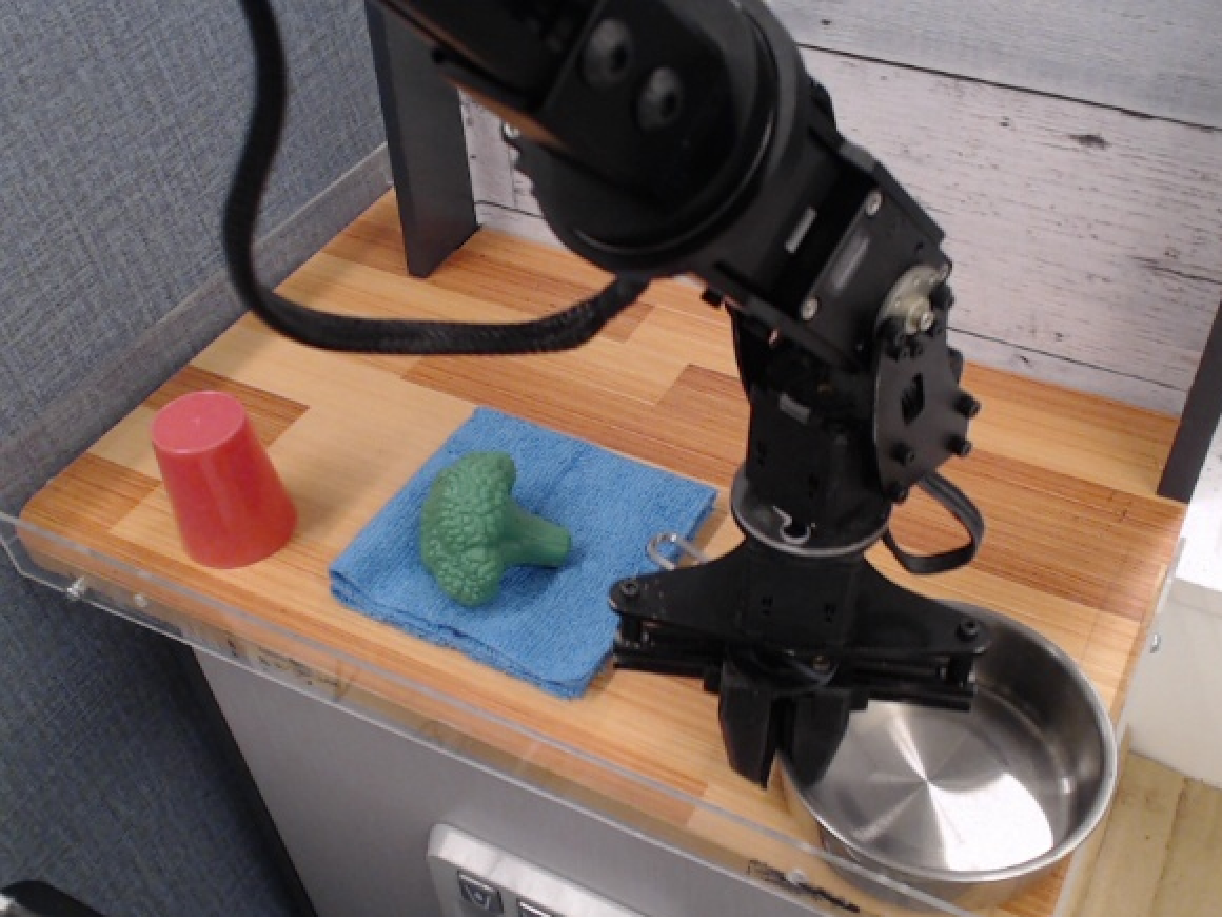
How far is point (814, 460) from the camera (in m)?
0.293
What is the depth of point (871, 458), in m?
0.297
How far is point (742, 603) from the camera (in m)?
0.350
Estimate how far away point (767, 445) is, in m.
0.303
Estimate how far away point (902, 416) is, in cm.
28.0
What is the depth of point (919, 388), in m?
0.283
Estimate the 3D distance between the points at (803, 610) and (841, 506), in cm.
4.1
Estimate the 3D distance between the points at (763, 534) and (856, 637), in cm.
5.3
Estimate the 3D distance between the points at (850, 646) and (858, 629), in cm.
0.7
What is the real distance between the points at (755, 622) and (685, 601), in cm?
2.3
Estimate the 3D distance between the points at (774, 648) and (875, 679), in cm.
3.5
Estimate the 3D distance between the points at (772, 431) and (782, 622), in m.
0.060
